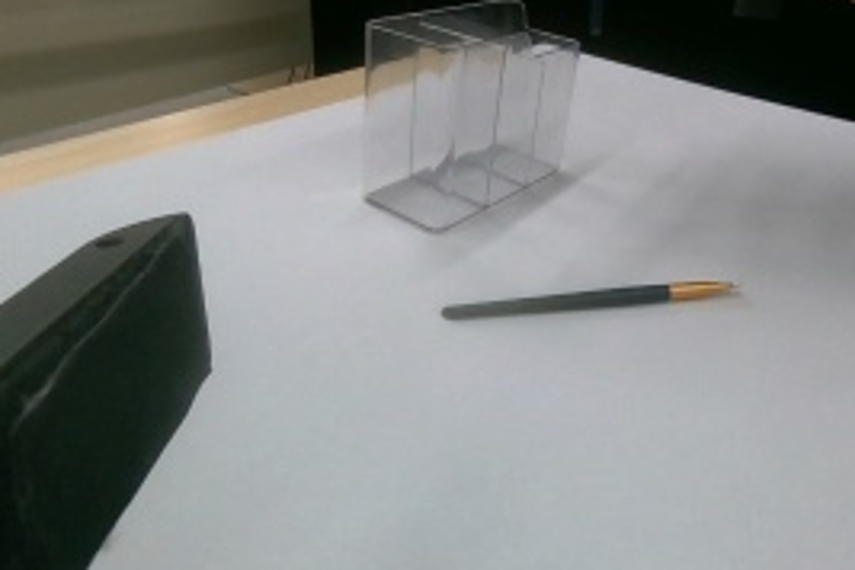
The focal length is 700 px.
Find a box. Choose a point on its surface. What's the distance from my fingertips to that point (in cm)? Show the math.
Where the fingertips would meet: pixel (530, 238), depth ~ 11.4 cm
Box: pixel (475, 113), depth ~ 35.5 cm
Ahead = object depth - fingertip depth = 35.5 - 11.4 = 24.1 cm
Right of the fingertips ~ -0.8 cm
Down from the fingertips ~ -4.8 cm
Straight-line distance = sqrt(ahead**2 + right**2 + down**2) = sqrt(24.1**2 + (-0.8)**2 + (-4.8)**2) = 24.6 cm
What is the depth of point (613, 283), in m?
0.340
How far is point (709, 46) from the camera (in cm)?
106.2
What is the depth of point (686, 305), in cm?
32.9
